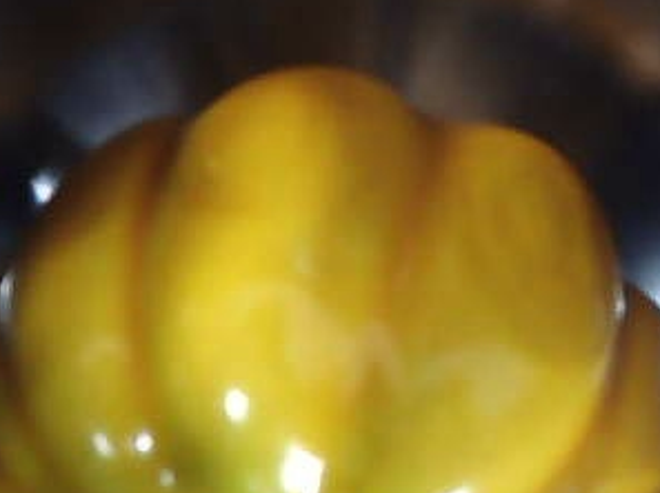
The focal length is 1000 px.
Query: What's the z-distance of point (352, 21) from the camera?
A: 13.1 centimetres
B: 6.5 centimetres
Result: A
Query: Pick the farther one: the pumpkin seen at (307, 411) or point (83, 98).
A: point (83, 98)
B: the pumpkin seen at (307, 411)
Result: A
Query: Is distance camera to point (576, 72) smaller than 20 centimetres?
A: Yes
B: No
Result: A
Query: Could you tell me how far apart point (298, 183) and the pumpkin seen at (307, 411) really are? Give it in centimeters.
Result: 2.0 centimetres
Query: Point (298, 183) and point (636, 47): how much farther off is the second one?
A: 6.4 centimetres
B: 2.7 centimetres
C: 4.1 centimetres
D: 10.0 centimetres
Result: C
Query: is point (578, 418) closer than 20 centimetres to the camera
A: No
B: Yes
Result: B
